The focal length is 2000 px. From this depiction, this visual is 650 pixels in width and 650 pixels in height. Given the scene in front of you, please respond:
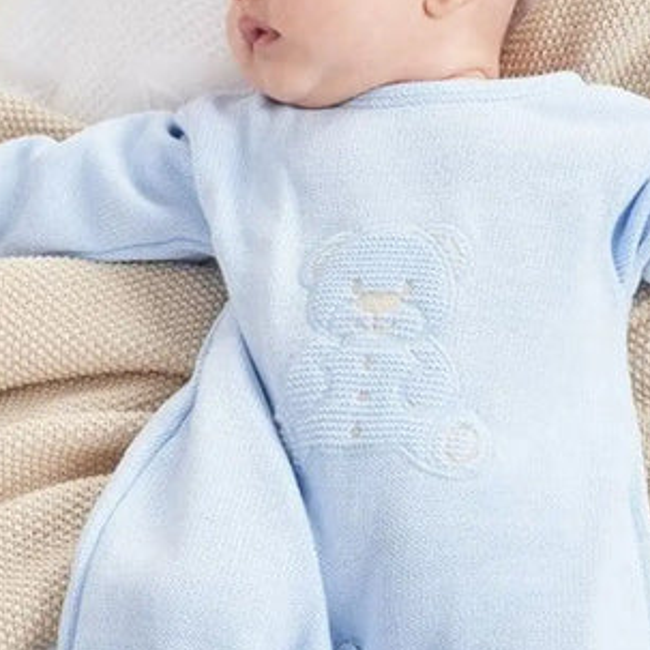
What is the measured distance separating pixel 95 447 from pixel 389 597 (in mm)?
241

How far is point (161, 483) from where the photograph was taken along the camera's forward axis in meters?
1.21

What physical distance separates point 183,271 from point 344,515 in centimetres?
26

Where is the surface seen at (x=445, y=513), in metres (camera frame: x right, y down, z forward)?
(0.07, 0.11, 1.13)

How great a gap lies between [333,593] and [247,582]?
0.07 m

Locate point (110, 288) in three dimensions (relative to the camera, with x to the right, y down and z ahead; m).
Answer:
(-0.14, -0.02, 1.32)

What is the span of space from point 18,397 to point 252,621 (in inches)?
11.4

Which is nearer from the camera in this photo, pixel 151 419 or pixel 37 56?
pixel 151 419

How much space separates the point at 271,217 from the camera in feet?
4.16

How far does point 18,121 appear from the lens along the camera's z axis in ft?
4.68

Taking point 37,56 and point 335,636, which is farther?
point 37,56

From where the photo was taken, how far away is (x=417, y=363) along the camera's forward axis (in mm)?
1185

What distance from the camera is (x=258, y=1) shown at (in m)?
1.29

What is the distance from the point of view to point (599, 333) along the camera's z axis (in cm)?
120

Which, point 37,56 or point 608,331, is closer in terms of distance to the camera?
point 608,331

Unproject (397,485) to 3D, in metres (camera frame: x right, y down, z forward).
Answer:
(0.04, 0.09, 1.15)

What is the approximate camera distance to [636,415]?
126 centimetres

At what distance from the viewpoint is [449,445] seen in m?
1.15

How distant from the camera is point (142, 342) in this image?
4.30ft

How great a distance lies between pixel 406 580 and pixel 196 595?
12cm

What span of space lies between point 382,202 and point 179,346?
18cm
